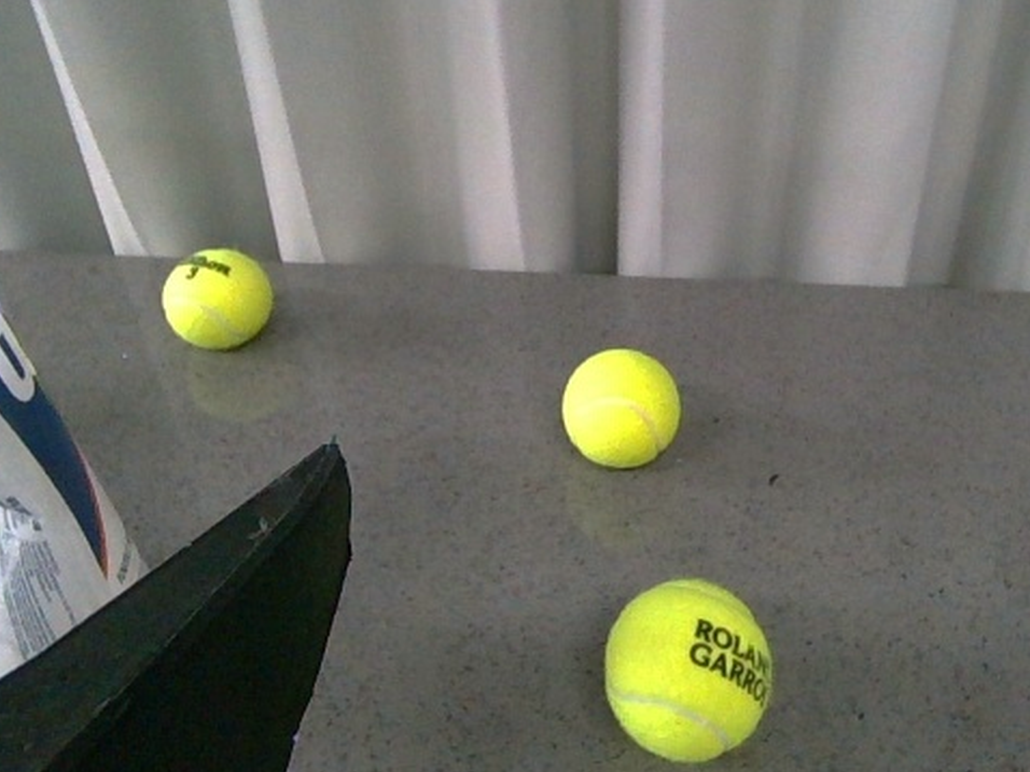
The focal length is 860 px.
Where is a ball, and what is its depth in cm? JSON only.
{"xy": [688, 658], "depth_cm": 32.8}
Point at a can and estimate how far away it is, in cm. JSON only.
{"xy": [35, 550], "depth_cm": 28.7}
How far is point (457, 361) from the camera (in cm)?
59.3
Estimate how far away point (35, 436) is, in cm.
27.2
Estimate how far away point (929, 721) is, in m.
0.367
